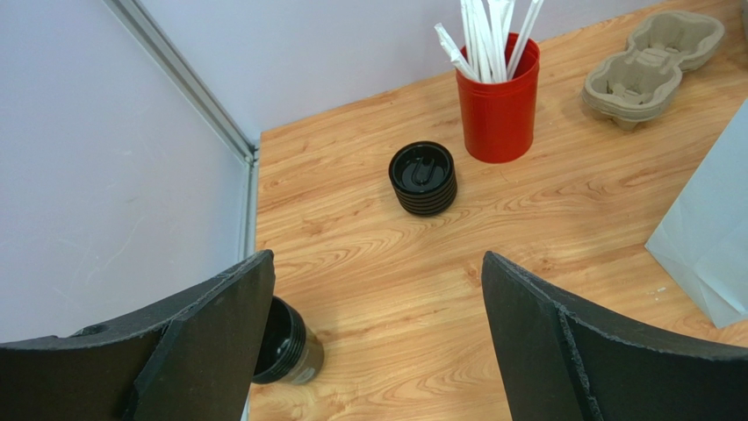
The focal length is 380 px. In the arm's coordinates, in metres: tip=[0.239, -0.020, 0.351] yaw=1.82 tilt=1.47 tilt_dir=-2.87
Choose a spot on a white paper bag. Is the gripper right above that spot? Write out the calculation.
White paper bag: pixel (697, 245)
Spot straight below the gripper: (462, 396)
Offset right in the picture ~ 0.248 m
Offset up in the picture ~ 0.112 m
Picture right, in the arm's axes = (cos(yaw), sin(yaw)) = (cos(1.82), sin(1.82)) = (-0.247, 0.969)
Picture up, in the arm's axes = (-sin(yaw), cos(yaw)) = (-0.969, -0.247)
Move = offset right * picture right + offset up * picture up = 0.248 * (-0.247, 0.969) + 0.112 * (-0.969, -0.247) = (-0.170, 0.213) m
New position = tip + move = (0.239, -0.020) + (-0.170, 0.213) = (0.069, 0.193) m
Length of the move = sqrt((-0.170)**2 + 0.213**2) = 0.273 m
Lined up (within 0.02 m)? 0.273 >= 0.02, so no
